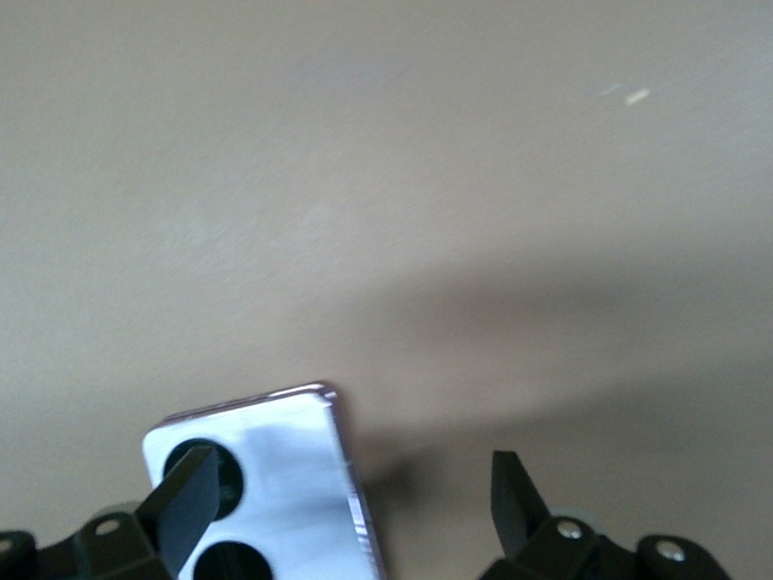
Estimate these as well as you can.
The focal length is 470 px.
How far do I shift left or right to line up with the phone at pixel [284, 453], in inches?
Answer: 1.1 in to the left
